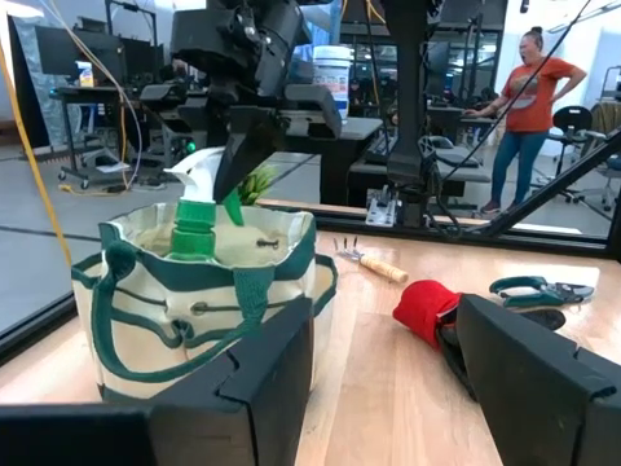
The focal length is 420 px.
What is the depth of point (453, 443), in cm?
31.5
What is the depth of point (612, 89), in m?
4.820
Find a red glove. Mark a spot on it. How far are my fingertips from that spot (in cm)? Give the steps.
Where the fingertips would meet: pixel (382, 310), depth ≈ 11.0 cm
Red glove: pixel (427, 299), depth ≈ 43.6 cm
Forward = object depth − fingertip depth = 43.6 − 11.0 = 32.6 cm
Right of the fingertips ≈ 7.7 cm
Down from the fingertips ≈ 4.6 cm
Distance = √(forward² + right² + down²) = √(32.6² + 7.7² + 4.6²) = 33.8 cm
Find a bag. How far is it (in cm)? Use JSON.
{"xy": [168, 310], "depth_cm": 21.7}
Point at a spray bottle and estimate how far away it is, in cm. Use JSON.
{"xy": [194, 170], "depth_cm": 31.6}
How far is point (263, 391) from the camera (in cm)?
6.4
